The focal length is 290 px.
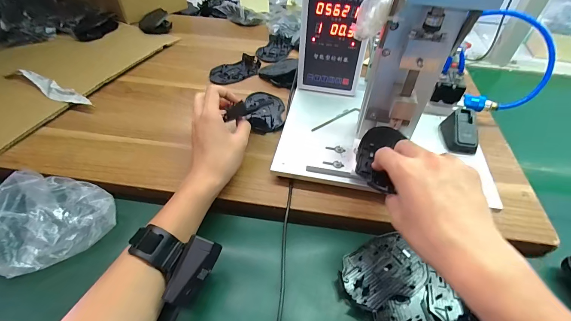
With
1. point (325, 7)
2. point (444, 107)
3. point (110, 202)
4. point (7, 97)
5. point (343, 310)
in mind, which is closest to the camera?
point (343, 310)

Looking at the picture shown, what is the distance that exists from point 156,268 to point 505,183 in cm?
47.5

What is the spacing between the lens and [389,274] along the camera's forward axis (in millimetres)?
344

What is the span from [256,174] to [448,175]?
253 mm

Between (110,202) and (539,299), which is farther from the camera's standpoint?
(110,202)

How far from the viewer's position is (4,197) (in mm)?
342

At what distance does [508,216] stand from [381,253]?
0.183 metres

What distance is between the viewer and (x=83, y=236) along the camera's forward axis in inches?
14.51

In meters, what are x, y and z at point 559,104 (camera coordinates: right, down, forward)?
(1.003, -0.207, 1.056)

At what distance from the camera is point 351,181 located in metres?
0.391

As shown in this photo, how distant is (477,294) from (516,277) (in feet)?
0.091

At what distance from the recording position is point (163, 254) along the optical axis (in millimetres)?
308

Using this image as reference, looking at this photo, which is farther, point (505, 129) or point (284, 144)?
point (505, 129)

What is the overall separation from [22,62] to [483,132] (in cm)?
91.7

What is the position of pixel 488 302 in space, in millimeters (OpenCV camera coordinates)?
(143, 100, 203)

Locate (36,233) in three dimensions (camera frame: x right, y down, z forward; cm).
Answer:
(-30.3, 8.9, 35.1)

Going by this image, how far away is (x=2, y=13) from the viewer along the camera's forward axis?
0.661m

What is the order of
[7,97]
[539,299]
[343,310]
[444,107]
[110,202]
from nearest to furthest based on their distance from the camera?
[539,299]
[343,310]
[110,202]
[444,107]
[7,97]

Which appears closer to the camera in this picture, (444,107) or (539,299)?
(539,299)

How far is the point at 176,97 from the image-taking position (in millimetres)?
580

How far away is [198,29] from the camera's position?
77.3 centimetres

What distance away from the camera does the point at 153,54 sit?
65.9cm

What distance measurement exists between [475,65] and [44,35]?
41.15 inches
